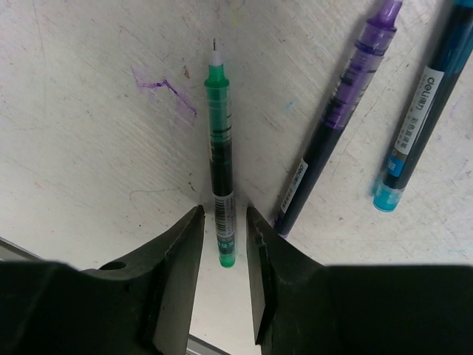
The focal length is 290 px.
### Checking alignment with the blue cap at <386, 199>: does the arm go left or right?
Right

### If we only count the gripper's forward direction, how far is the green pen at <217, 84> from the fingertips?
1 centimeter

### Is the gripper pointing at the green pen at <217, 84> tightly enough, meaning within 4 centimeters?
No

